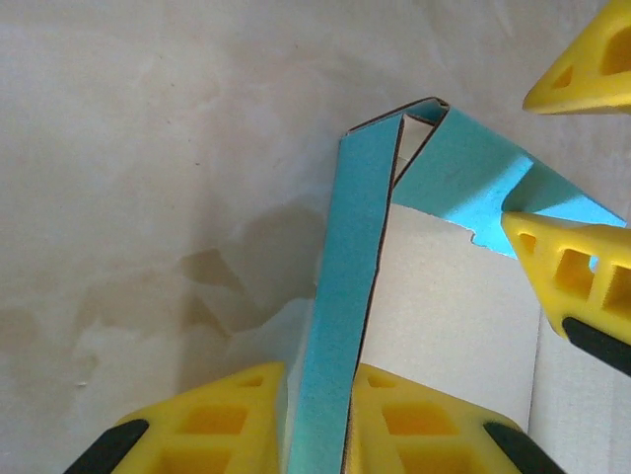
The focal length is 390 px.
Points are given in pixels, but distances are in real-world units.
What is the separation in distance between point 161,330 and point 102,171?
0.03 m

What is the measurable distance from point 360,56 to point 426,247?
6.3 centimetres

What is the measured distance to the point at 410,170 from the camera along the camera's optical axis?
91 mm

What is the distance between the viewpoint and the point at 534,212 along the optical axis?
118mm

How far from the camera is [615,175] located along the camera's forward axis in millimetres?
237

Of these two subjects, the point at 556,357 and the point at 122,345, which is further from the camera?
the point at 556,357

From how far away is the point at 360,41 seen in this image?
0.363 ft

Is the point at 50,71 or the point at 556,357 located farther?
the point at 556,357

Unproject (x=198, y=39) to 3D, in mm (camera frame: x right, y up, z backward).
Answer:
(-24, 43, -83)

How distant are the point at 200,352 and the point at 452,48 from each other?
0.425 ft

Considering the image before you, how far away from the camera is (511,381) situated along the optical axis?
0.16 metres

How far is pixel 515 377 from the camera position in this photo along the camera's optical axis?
6.52 inches

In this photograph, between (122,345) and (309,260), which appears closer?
(122,345)

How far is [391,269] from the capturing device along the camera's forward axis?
11.9 centimetres

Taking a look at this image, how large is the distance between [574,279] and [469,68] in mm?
88

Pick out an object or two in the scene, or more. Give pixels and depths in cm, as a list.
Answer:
- paper box (449,327): 13.7 cm

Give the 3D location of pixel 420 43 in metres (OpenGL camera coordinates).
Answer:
(0.037, 0.064, -0.126)

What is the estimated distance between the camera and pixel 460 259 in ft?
0.46
